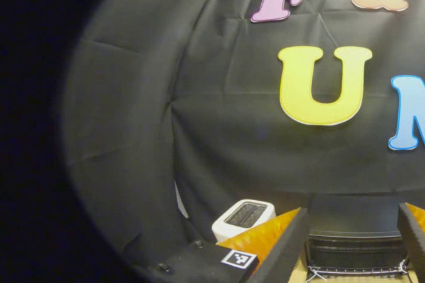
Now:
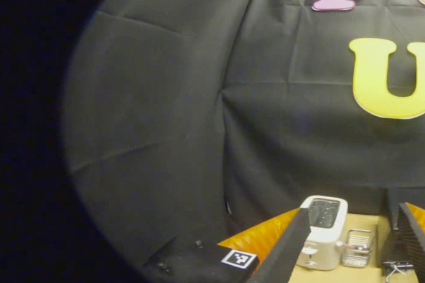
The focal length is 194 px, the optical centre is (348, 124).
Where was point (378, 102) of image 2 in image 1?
[303, 109]
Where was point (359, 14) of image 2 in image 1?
[292, 22]
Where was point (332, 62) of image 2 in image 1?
[262, 72]
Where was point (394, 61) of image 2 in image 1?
[320, 67]
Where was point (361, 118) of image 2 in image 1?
[291, 126]
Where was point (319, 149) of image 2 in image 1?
[252, 156]
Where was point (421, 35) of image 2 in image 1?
[351, 39]
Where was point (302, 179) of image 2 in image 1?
[240, 185]
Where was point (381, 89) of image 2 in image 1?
[306, 96]
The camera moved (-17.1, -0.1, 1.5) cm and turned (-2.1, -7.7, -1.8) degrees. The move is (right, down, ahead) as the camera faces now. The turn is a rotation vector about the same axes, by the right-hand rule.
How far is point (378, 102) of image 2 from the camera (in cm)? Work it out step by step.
Match in image 1: (303, 109)
Lens distortion: small
With the camera's turn undone = (303, 109) rotated by (2.1, 7.7, 1.8) degrees = (330, 101)
Shift in x = 330 - 378 = -48 px
Pixels from centre = 330 - 348 = -18 px
Depth = (focal length * move right - pixels from centre * move ahead) / shift = (194 * (-17.1) - (-18) * 1.5) / (-48) = (-3317.4 - (-27)) / (-48) = -3290.4 / (-48) = 68.5 cm
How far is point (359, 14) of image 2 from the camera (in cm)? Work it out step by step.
Match in image 1: (292, 22)
Lens distortion: too large to triangulate
Depth by eye: about 67.4 cm
